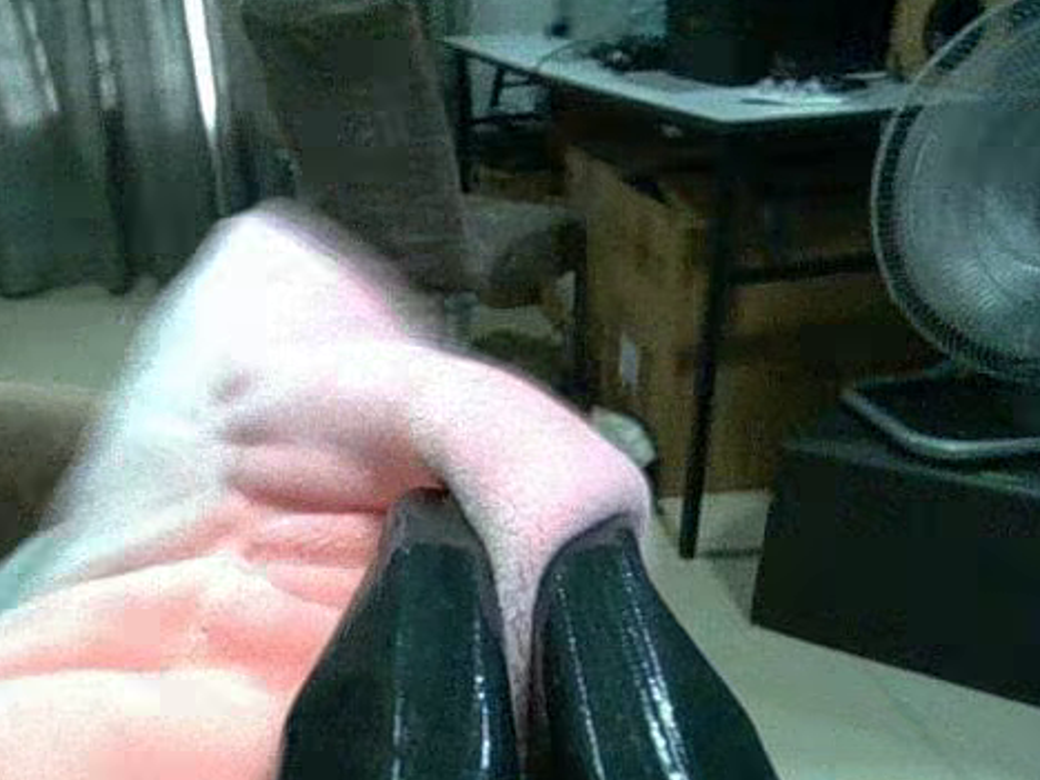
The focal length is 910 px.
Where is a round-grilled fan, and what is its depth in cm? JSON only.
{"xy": [1010, 212], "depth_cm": 101.4}
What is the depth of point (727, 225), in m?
1.157
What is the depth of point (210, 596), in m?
0.114
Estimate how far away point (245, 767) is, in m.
0.085
